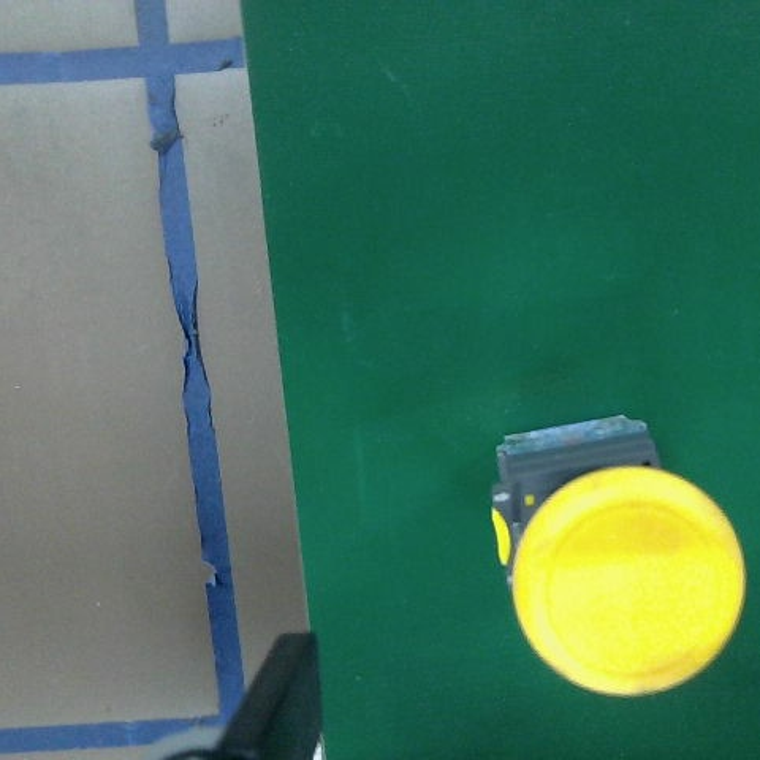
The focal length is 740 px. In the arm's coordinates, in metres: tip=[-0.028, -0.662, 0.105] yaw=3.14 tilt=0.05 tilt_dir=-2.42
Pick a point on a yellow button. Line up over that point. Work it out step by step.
Yellow button: pixel (629, 561)
Spot straight below the gripper: (522, 586)
Gap right in the image: about 0.015 m
Gap up in the image: about 0.026 m
Image right, in the arm's axes = (cos(yaw), sin(yaw)) = (cos(3.14), sin(3.14)) = (-1.000, 0.002)
Image up, in the arm's axes = (-sin(yaw), cos(yaw)) = (-0.002, -1.000)
Move = gap right * image right + gap up * image up = 0.015 * (-1.000, 0.002) + 0.026 * (-0.002, -1.000) = (-0.015, -0.026) m
Target = tip + move = (-0.028, -0.662) + (-0.015, -0.026) = (-0.043, -0.688) m
Length of the move = sqrt((-0.015)^2 + (-0.026)^2) = 0.030 m
Lined up to begin with (within 0.02 m)? 0.030 >= 0.02, so no
